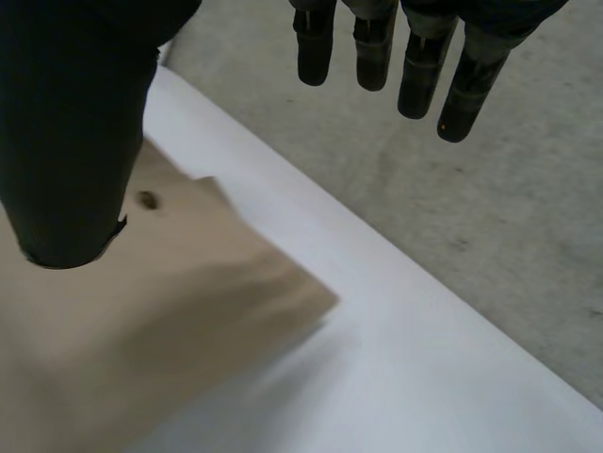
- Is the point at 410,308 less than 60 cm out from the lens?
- yes
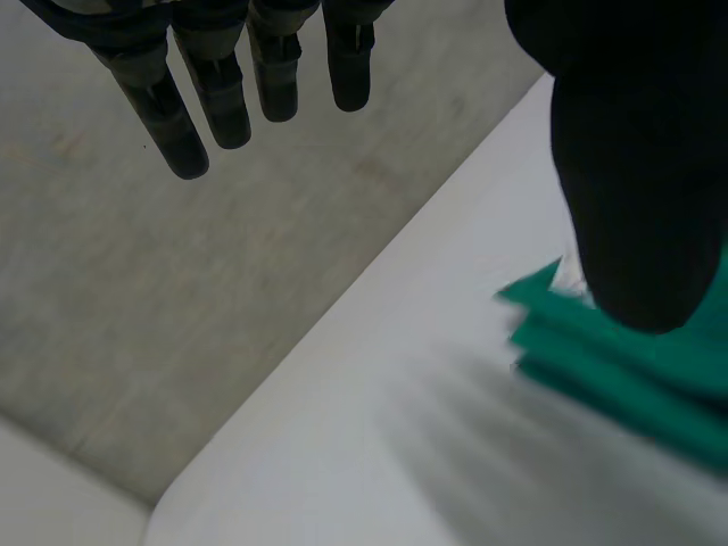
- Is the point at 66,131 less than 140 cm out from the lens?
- yes
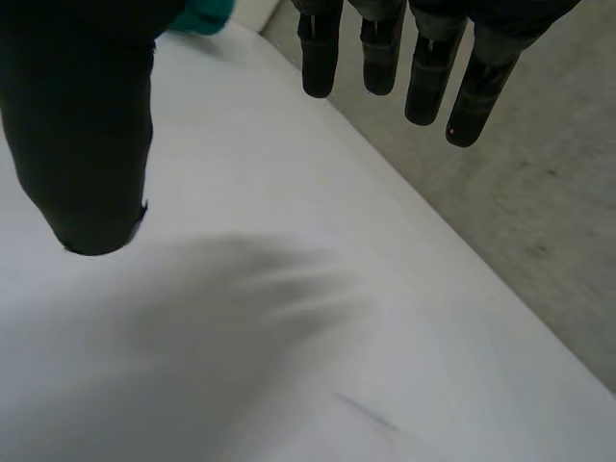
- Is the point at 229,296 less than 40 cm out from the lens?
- yes
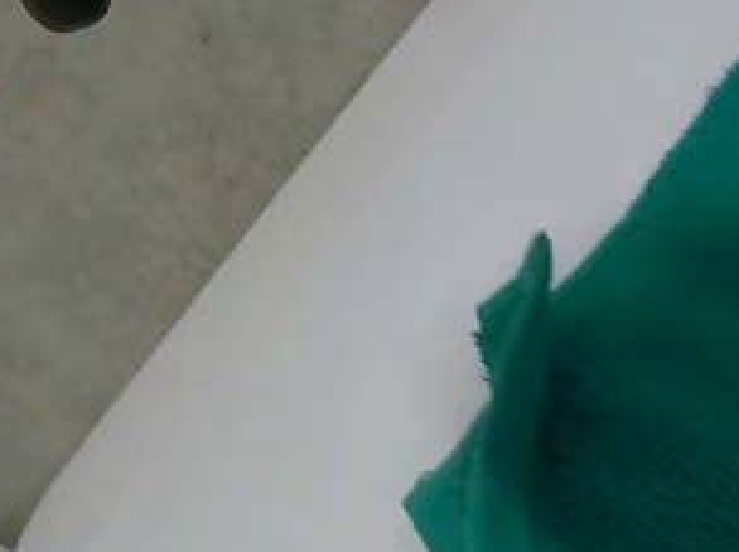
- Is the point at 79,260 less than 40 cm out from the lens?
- no
